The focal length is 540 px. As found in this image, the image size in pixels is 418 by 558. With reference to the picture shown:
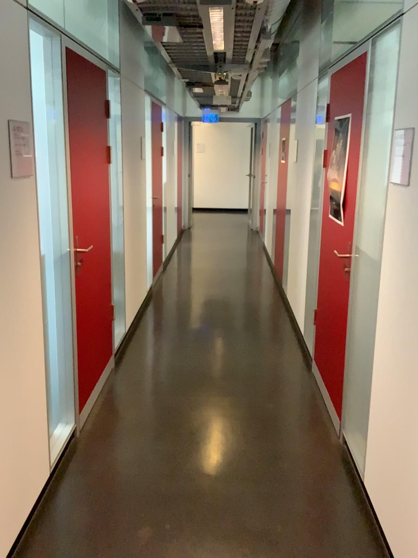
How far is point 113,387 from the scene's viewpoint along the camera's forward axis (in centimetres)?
374

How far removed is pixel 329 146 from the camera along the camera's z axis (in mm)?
3256

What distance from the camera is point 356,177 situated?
2.89 m

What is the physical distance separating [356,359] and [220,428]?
3.03ft

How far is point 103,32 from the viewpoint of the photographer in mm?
3704

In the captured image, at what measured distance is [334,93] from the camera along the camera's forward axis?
10.4 feet

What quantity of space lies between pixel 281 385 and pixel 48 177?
2179 millimetres

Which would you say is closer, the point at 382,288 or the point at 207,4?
the point at 382,288

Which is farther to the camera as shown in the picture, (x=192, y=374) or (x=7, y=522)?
(x=192, y=374)

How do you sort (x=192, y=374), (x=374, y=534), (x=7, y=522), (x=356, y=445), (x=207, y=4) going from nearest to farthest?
(x=7, y=522)
(x=374, y=534)
(x=207, y=4)
(x=356, y=445)
(x=192, y=374)

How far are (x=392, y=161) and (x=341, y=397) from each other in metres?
1.50

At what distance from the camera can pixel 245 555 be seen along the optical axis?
7.34ft

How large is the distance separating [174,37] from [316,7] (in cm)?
139

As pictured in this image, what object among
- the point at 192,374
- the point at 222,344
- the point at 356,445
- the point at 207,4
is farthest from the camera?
the point at 222,344

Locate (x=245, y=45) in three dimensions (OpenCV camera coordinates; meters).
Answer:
(0.23, -1.50, 3.42)

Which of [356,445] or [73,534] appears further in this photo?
[356,445]

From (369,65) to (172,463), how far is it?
2310mm

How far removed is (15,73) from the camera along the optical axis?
2.03 metres

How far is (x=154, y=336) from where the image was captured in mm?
4670

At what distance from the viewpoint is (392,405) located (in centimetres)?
217

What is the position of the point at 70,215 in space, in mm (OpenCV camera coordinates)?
(-722, -333, 2832)

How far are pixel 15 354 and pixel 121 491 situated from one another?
96 cm

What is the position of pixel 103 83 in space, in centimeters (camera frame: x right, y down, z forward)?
(-68, -127, 348)
